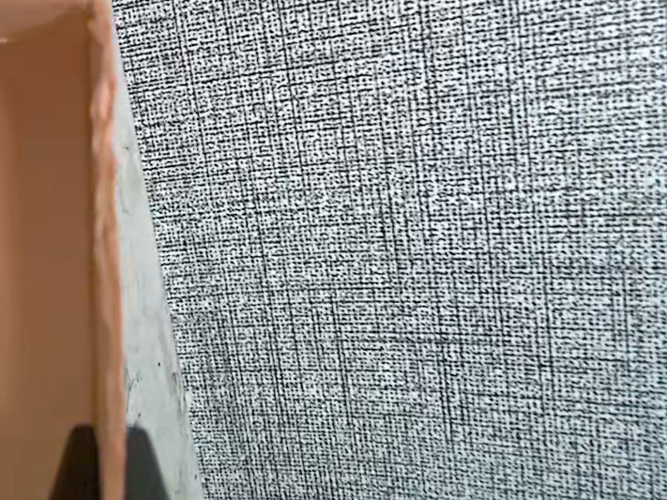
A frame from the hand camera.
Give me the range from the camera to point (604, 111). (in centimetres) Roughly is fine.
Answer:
Around 44 centimetres.
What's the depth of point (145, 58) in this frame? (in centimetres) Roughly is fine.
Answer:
Around 43 centimetres.
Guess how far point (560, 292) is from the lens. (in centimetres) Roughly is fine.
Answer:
Around 49 centimetres.
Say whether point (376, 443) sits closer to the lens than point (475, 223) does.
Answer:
Nope.
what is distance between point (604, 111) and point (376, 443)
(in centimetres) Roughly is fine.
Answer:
Around 27 centimetres.
